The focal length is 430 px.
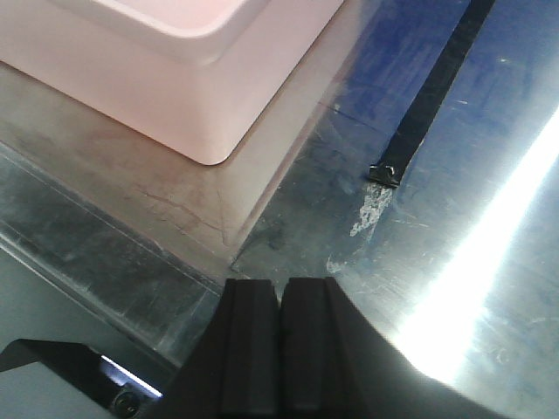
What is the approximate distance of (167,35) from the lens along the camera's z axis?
6.29 inches

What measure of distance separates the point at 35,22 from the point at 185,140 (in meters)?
0.090

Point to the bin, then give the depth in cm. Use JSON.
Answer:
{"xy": [175, 79], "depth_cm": 18.8}

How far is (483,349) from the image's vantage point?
0.197 m

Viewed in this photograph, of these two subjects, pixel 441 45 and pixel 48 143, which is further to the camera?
pixel 441 45

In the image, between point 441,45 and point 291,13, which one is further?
point 441,45

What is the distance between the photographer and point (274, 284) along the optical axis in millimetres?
208

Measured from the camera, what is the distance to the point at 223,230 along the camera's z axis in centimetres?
22.5

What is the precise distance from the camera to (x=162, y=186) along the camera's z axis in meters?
0.238

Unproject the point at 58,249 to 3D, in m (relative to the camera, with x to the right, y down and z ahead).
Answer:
(-0.109, 0.026, 0.215)

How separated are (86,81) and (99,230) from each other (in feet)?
0.264

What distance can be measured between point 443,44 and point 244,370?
0.921ft

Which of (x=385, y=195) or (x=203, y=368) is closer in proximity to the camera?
(x=203, y=368)

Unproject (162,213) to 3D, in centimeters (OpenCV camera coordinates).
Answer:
(-6.1, 0.9, 22.9)

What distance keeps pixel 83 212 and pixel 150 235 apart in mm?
38

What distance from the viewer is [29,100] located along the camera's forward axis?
26.6cm

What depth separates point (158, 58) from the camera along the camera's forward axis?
179 mm

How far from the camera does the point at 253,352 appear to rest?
8.1cm
